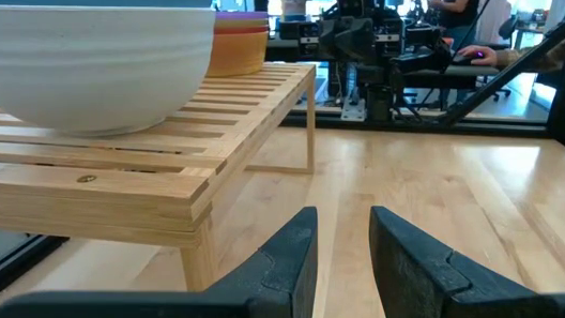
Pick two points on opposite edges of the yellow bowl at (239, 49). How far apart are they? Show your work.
Actual size ≈ 4.3 cm
Edges: (236, 34), (238, 74)
Size in pixels = √((238 − 236)² + (74 − 34)²) = 40 px
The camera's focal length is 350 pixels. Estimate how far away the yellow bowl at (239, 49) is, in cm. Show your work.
Distance = focal length × actual size ÷ size in pixels = 350 × 4.3 ÷ 40 = 37.6 cm
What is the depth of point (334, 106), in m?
0.856
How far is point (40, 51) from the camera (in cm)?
15.4
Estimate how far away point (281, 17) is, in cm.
131.5
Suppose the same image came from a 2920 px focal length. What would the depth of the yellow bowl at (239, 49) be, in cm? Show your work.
Distance = focal length × actual size ÷ size in pixels = 2920 × 4.3 ÷ 40 = 313.9 cm
